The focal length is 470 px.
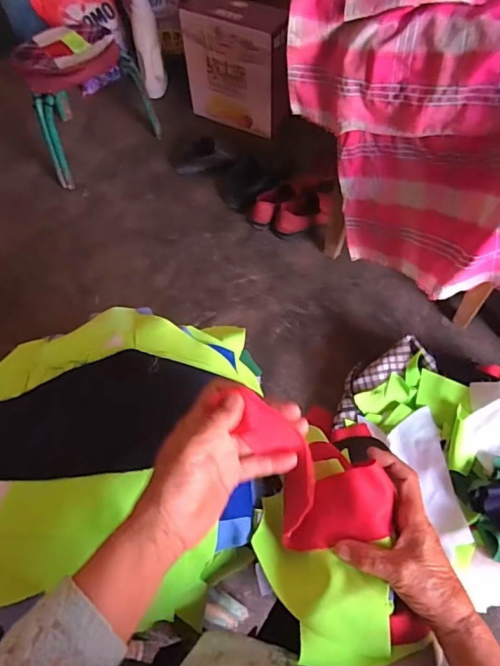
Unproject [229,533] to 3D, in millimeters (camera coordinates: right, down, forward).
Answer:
(-19, 188, 438)

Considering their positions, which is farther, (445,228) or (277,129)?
(277,129)

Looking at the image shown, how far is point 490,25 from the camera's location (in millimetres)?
654

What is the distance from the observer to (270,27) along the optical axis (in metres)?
1.177

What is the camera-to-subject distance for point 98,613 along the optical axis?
0.295 meters

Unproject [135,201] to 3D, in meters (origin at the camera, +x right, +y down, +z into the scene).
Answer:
(-0.307, -0.351, 1.237)

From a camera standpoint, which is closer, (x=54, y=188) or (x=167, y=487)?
(x=167, y=487)

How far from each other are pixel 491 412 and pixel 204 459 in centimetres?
65.9

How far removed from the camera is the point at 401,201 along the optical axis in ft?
3.006

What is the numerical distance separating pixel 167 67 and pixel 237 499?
1.547 metres

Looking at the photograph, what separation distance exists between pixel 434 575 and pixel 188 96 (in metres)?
1.509

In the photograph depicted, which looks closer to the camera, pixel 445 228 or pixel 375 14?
pixel 375 14

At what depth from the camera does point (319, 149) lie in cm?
145.0

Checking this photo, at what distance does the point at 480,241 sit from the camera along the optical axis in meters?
0.759

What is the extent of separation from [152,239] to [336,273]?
0.461 metres

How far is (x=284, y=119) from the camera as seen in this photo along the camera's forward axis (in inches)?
54.18

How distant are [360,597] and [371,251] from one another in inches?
31.08

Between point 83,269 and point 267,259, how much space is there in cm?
47.4

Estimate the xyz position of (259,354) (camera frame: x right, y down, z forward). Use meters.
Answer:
(0.020, 0.046, 1.011)

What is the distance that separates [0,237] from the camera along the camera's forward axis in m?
1.182

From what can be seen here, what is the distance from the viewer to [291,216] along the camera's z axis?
1.169 metres

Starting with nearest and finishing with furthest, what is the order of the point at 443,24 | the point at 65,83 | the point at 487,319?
the point at 443,24 < the point at 487,319 < the point at 65,83

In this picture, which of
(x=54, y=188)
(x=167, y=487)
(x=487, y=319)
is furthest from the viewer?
(x=54, y=188)
